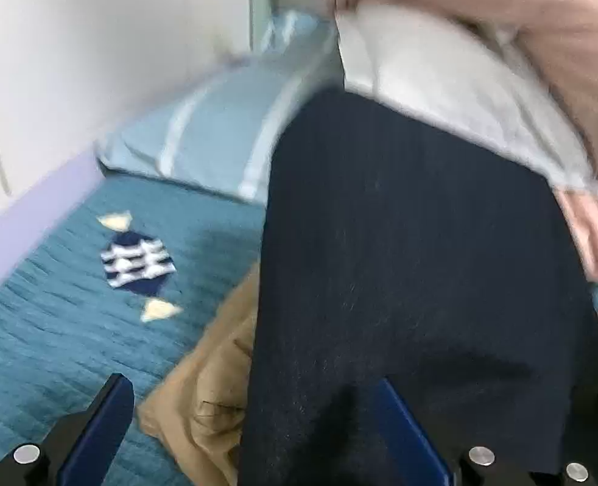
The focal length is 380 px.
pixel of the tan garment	(206, 393)
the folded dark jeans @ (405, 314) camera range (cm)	16.2
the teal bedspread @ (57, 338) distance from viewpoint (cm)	25.3
